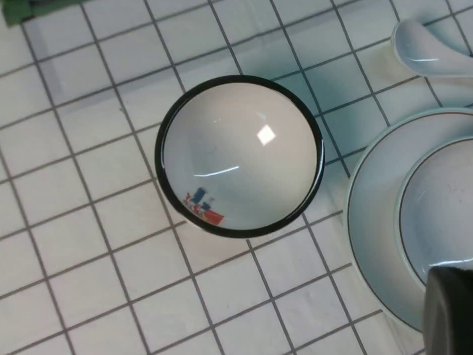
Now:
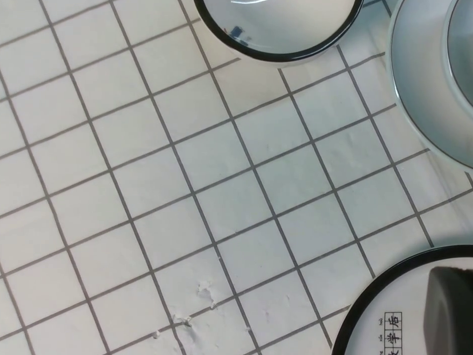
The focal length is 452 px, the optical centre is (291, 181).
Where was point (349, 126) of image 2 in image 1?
[309, 283]
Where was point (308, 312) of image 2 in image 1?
out of view
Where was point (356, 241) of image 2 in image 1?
out of view
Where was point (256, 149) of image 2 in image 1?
[216, 308]
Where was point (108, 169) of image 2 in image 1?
[63, 330]
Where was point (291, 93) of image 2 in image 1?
[252, 249]
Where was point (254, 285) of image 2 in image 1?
out of view
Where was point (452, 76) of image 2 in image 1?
[404, 254]
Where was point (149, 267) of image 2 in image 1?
out of view
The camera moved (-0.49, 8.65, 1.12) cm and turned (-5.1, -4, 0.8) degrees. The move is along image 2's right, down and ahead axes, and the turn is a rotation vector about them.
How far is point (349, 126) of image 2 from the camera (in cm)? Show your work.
Same point in image 1: (309, 283)
Lens distortion: small
With the camera's turn undone = (309, 283) rotated by (5.1, 4, -0.8) degrees = (341, 241)
Parallax in y = 241 - 126 = 115 px
Pixels from centre = 241 - 181 = 60 px
Depth = (focal length * move down - pixels from centre * move ahead) / parallax = (452 * 8.65 - 60 * 1.12) / 115 = (3909.8 - 67.2) / 115 = 3842.6 / 115 = 33.4 cm
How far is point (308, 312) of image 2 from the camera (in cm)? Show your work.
Same point in image 1: out of view, so can't triangulate
Depth: about 31.7 cm
